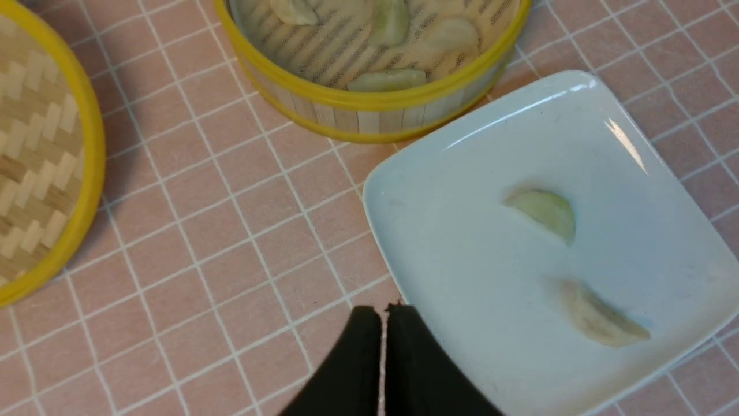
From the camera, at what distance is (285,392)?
390mm

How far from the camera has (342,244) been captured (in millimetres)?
421

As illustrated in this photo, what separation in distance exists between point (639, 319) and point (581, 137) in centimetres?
15.2

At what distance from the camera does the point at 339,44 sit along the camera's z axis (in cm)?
42.6

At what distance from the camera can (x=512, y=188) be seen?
42.8 cm

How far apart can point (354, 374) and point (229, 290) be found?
13.63 inches

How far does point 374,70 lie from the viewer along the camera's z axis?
41.8 cm

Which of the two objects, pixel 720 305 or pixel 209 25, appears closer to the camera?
pixel 720 305

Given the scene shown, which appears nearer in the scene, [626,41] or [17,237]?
[17,237]

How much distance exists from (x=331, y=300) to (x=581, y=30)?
1.069 feet

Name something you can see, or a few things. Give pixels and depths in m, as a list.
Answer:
- plate (462, 260): 0.412 m

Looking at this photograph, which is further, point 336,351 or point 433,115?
point 433,115

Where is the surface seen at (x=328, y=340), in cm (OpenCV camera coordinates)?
(-3.3, 9.6, 40.1)

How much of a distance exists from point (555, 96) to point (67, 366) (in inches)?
17.50

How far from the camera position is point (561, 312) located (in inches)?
15.79

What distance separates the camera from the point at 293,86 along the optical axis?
0.390m

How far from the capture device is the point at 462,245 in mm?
415

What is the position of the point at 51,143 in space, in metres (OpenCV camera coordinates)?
(-0.245, -0.054, 0.400)
